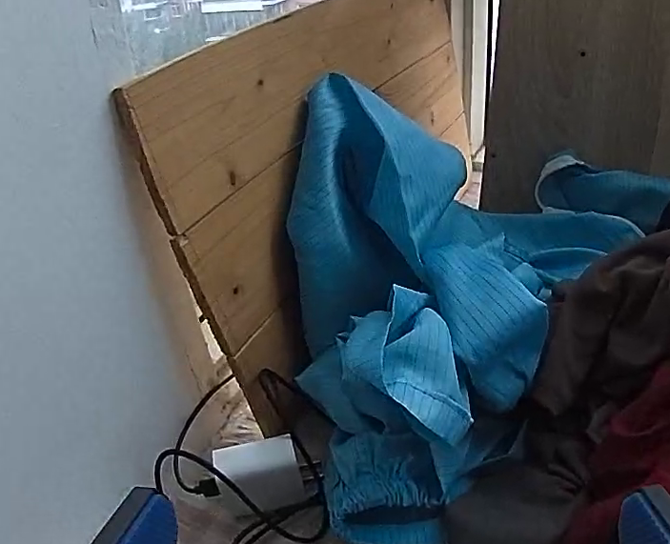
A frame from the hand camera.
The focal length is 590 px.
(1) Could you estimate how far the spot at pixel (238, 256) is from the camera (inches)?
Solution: ~14.2 inches
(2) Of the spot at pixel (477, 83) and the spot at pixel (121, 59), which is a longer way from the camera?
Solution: the spot at pixel (477, 83)
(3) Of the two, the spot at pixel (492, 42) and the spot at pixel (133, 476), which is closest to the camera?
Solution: the spot at pixel (133, 476)
